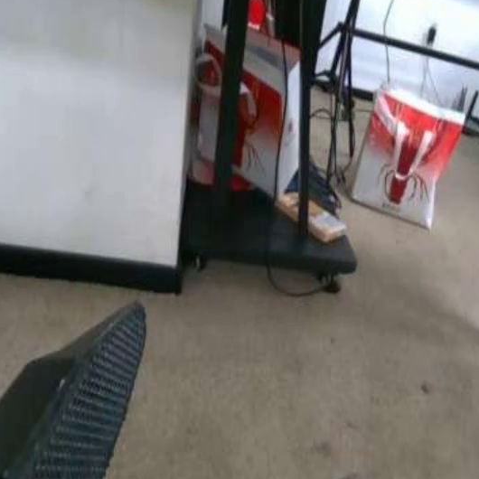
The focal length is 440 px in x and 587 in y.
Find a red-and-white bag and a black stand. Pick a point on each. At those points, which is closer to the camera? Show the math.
Red-and-white bag: pixel (412, 136), depth ≈ 137.9 cm
Black stand: pixel (229, 226), depth ≈ 100.5 cm
Comparison: 100.5 < 137.9
Closer to the camera: black stand
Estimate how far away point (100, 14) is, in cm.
69.3
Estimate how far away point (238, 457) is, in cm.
65.2
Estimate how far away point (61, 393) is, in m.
0.08
